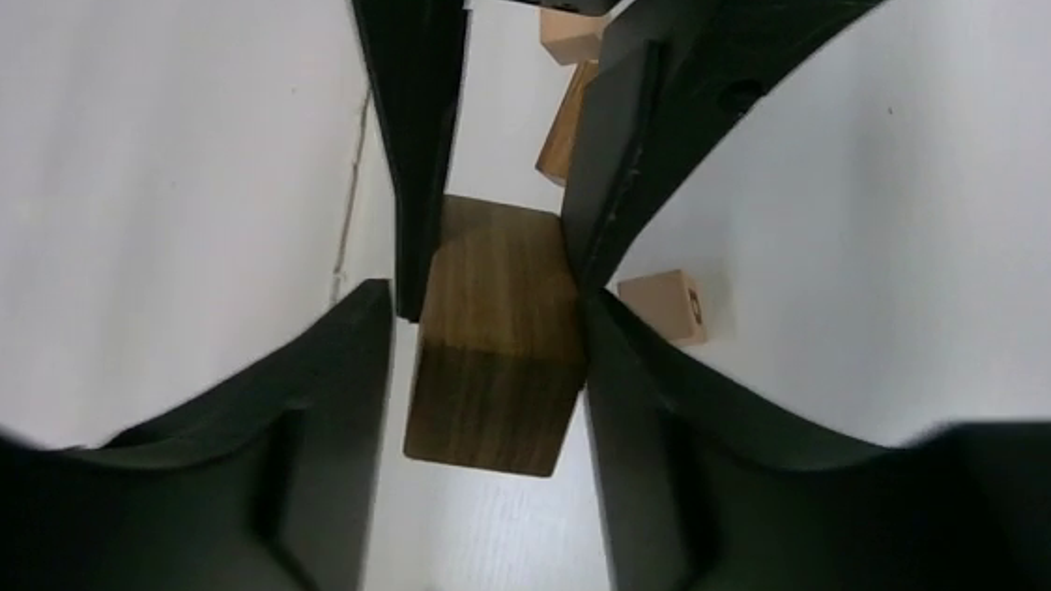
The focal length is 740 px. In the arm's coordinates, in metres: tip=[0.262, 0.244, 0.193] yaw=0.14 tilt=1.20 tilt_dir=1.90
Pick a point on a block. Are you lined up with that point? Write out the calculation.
Block: at (502, 365)
Going straight down, the gripper lands at: (478, 312)
Offset right in the picture ≈ 0.009 m
Offset up in the picture ≈ -0.012 m
Picture right, in the arm's axes = (cos(yaw), sin(yaw)) = (cos(0.14), sin(0.14)) = (0.990, 0.140)
Picture up, in the arm's axes = (-sin(yaw), cos(yaw)) = (-0.140, 0.990)
Move = offset right · picture right + offset up · picture up = 0.009 · (0.990, 0.140) + (-0.012) · (-0.140, 0.990) = (0.011, -0.011) m
Target = tip + move = (0.262, 0.244) + (0.011, -0.011) = (0.273, 0.233) m
Distance to move = √(0.011² + (-0.011)²) = 0.016 m
Lined up (within 0.02 m)? 0.016 < 0.02, so yes
